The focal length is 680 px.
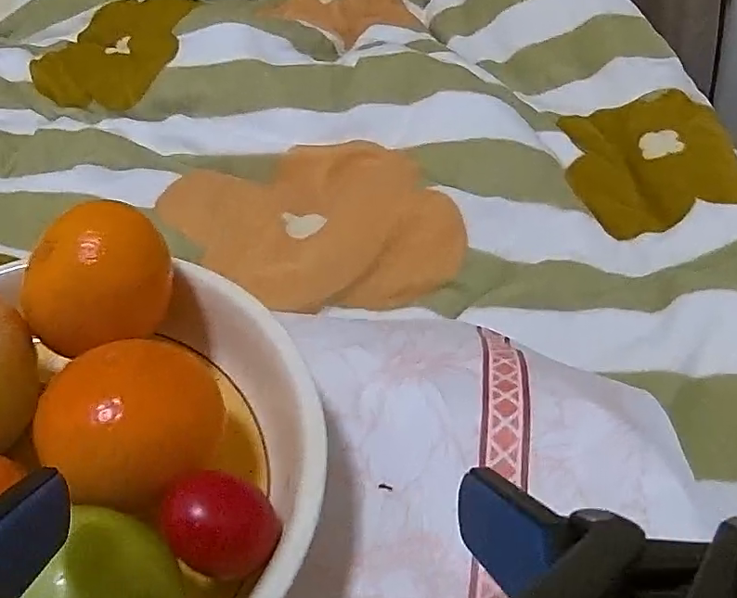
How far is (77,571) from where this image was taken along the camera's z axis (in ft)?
0.48

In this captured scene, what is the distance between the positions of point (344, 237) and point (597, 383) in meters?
0.34

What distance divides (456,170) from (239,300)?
0.42 m

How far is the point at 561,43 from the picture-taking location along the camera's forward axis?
0.81m

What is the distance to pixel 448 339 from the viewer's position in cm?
28.5

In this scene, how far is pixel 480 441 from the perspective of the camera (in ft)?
0.78

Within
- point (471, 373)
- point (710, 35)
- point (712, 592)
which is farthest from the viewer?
point (710, 35)

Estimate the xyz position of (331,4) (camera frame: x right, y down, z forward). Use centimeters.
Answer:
(-4.2, -42.4, 93.5)

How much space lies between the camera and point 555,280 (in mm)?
539

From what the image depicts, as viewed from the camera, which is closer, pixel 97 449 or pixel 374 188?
pixel 97 449

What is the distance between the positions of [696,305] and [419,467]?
33.3 cm

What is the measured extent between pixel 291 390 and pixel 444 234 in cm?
37.7

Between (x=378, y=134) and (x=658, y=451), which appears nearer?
(x=658, y=451)

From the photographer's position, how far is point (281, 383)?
8.82 inches

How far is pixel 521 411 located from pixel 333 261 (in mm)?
339

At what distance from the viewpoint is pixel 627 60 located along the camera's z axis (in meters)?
0.76

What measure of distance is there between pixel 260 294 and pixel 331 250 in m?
0.07

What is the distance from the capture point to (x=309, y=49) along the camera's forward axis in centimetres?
80.0

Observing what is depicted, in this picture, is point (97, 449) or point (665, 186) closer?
point (97, 449)

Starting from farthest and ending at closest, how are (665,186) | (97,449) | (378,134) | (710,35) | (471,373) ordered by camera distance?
1. (710,35)
2. (378,134)
3. (665,186)
4. (471,373)
5. (97,449)

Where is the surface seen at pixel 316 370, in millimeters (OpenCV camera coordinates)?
(-20, 27, 260)

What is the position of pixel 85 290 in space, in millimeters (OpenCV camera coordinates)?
(-91, -3, 212)

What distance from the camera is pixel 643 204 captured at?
24.14 inches
